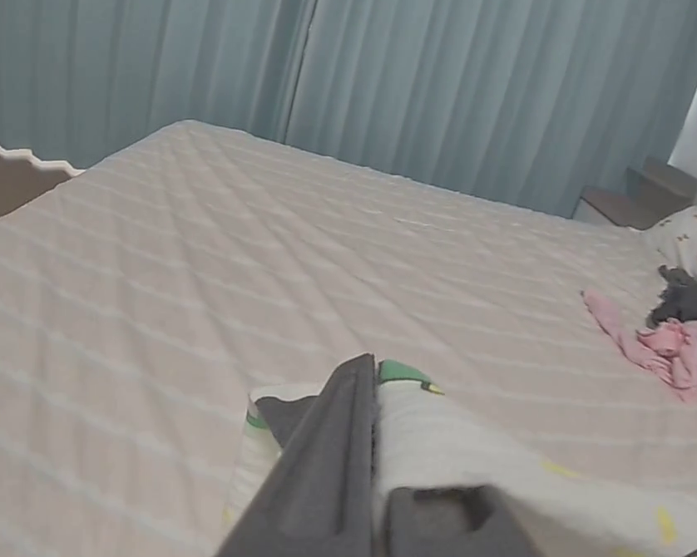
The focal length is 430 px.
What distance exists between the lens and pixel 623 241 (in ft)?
4.228

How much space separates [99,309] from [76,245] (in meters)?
0.167

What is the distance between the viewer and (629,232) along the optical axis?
1365 millimetres

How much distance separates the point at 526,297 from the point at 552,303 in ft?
0.215

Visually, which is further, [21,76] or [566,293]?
[21,76]

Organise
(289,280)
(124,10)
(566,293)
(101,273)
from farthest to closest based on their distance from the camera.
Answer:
(124,10), (566,293), (289,280), (101,273)

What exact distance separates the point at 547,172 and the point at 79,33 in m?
1.925

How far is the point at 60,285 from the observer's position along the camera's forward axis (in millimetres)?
584

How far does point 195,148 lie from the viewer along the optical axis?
1.124m

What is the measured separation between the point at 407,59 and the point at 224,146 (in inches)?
27.55

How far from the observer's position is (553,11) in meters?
1.253

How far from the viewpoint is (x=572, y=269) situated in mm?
1050

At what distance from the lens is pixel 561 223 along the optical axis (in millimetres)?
1342

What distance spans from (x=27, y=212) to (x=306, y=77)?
1008mm

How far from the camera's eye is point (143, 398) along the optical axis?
0.490 meters

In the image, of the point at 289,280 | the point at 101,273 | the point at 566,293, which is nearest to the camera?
the point at 101,273

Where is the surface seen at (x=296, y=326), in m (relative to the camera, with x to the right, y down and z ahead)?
(-0.078, 0.073, 0.671)

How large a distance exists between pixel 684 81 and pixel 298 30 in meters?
1.674

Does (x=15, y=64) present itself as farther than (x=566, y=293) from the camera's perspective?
Yes

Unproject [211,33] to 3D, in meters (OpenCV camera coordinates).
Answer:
(-0.491, -0.810, 1.282)

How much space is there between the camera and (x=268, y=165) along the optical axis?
1167 mm

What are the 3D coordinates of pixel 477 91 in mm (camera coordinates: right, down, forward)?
(478, -669, 1428)

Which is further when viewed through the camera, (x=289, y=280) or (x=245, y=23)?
(x=245, y=23)
